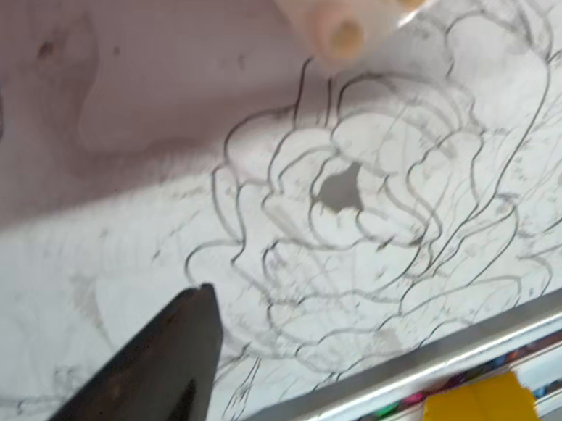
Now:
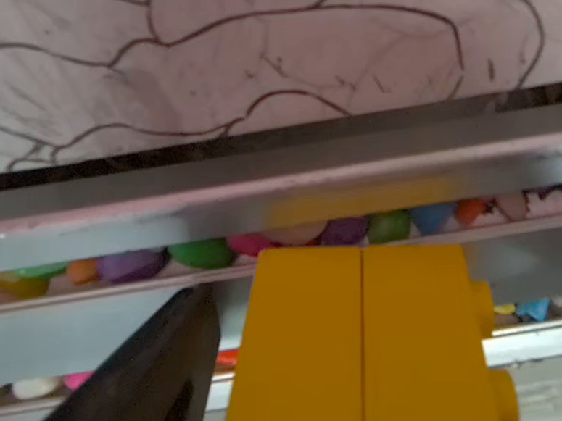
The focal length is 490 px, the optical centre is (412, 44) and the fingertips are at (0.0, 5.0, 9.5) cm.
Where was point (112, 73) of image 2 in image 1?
[377, 333]
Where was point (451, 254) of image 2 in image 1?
[509, 375]
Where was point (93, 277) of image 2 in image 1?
out of view
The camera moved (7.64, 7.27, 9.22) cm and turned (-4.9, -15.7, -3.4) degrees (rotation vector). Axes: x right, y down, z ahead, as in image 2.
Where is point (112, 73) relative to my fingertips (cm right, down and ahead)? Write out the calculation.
Same point in image 1: (377, 333)
Lens distortion: small
Corrected for the turn = (377, 333) rotated by (4.9, 15.7, 3.4) degrees = (496, 284)
Parallax in x = 496 - 112 = 384 px
Pixels from centre = 496 - 412 = 84 px
Depth = (focal length × move right - pixels from centre × move ahead) / parallax = (490 × 7.64 - 84 × 9.22) / 384 = (3743.6 - 774.48) / 384 = 2969.12 / 384 = 7.7 cm
Right of the camera = (x - centre x) × depth / focal length = (112 - 412) × 7.7 / 490 = -4.7 cm
Down from the camera = (y - centre y) × depth / focal length = (73 - 44) × 7.7 / 490 = 0.5 cm
From the fingertips = (right, down, depth) - fingertips = (-4.7, 0.5, 7.7) - (0.0, 5.0, 9.5) = (-4.7, -4.5, -1.8) cm
Between the fingers? no
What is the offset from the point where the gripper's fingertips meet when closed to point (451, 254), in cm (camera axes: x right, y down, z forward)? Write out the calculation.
Same point in image 1: (509, 375)
Lens distortion: small
Corrected for the turn = (509, 375) rotated by (4.9, 15.7, 3.4) degrees = (630, 352)
Parallax in x = 630 - 451 = 179 px
Pixels from centre = 630 - 412 = 218 px
Depth = (focal length × move right - pixels from centre × move ahead) / parallax = (490 × 7.64 - 218 × 9.22) / 179 = (3743.6 - 2009.96) / 179 = 1733.64 / 179 = 9.7 cm
Right of the camera ≈ 0.8 cm
Down from the camera ≈ 3.9 cm
From the fingertips = (right, down, depth) - fingertips = (0.8, 3.9, 9.7) - (0.0, 5.0, 9.5) = (0.8, -1.1, 0.2) cm
Between the fingers? maybe
